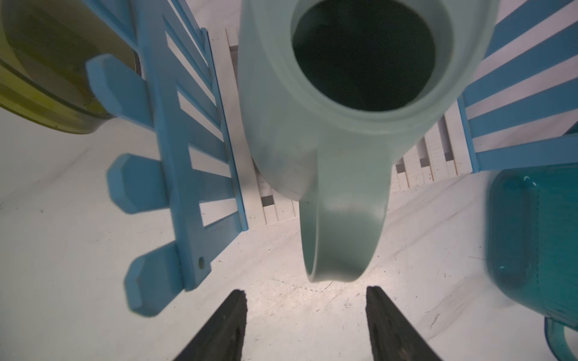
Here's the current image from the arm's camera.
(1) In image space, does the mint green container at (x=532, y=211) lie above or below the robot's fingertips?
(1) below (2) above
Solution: 2
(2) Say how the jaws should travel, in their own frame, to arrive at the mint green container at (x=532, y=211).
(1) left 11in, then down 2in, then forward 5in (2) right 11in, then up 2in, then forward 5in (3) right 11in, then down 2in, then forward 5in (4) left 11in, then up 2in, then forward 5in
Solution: 3
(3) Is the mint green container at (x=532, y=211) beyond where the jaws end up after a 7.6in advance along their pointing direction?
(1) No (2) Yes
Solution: 1
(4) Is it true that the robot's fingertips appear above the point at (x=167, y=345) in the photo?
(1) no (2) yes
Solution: 2
